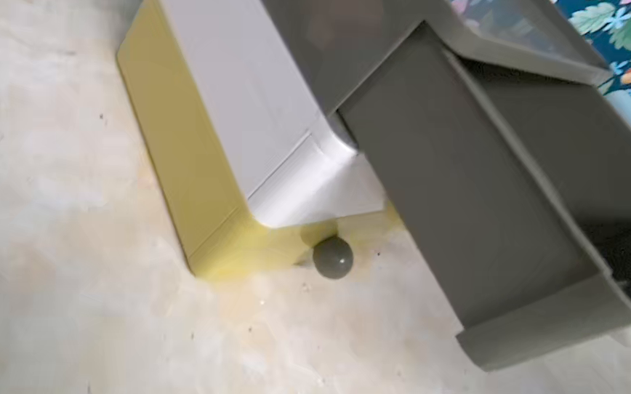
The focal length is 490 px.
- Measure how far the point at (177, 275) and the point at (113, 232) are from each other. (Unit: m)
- ~0.049 metres
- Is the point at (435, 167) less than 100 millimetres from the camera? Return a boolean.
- false
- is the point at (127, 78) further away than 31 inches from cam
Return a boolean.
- false
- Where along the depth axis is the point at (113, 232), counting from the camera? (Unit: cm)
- ~29.4 centimetres
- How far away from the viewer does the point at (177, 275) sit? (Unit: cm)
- ~31.2 centimetres
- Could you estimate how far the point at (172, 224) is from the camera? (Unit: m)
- ~0.327 metres
